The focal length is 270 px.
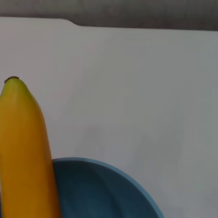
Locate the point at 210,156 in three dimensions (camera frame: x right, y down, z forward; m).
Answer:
(0.100, 0.047, 0.278)

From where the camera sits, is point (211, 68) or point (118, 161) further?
point (211, 68)

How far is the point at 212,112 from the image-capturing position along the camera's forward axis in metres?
0.321

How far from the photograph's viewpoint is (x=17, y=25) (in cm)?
56.2

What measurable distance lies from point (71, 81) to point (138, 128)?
0.451ft

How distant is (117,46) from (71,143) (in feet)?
0.668

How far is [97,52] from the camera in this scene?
1.479ft

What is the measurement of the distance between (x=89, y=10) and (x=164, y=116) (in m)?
0.300

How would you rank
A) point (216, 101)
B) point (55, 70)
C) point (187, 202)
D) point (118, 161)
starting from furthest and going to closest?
1. point (55, 70)
2. point (216, 101)
3. point (118, 161)
4. point (187, 202)

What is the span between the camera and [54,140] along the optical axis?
32.3 cm

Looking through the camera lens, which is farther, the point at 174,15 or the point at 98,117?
the point at 174,15

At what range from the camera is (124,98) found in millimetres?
359

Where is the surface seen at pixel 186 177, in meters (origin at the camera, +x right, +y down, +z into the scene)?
(0.074, 0.064, 0.265)

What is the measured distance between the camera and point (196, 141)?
295mm

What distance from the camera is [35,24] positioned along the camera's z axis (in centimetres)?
55.4

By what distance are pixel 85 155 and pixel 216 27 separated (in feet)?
1.089

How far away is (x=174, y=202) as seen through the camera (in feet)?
0.816

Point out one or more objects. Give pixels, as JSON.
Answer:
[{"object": "bowl", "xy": [100, 191]}, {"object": "banana", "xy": [25, 145]}]
